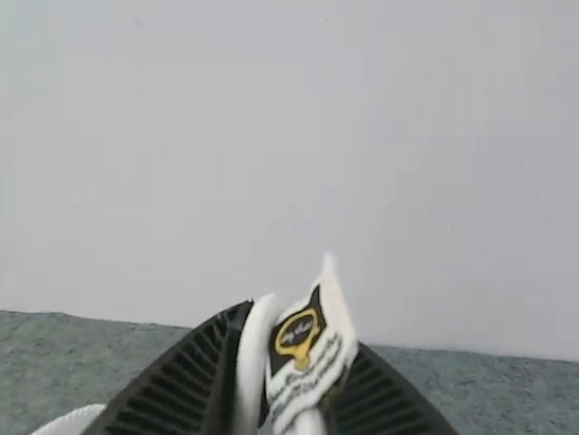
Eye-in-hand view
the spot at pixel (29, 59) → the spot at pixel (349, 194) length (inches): 13.3
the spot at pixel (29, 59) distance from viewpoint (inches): 18.7
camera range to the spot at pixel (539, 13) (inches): 14.9
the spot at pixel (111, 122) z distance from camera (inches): 19.2
